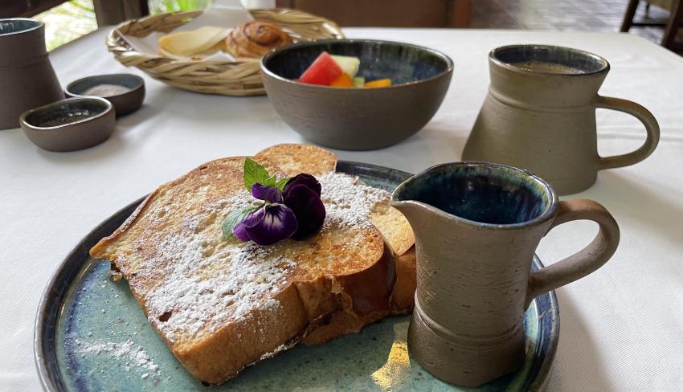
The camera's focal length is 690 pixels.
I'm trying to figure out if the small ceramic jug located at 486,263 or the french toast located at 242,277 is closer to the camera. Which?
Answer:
The small ceramic jug.
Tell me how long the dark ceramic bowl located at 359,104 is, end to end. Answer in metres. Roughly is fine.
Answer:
0.12 m.
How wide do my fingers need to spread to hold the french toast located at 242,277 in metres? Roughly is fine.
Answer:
0.11 m.
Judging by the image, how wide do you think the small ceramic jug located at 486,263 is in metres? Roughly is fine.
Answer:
0.09 m.
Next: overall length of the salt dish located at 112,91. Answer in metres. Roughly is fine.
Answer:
0.06 m.
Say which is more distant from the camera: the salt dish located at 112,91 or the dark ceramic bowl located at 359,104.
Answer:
The salt dish.
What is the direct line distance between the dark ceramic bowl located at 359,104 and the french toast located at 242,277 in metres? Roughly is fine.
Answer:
0.17 m.
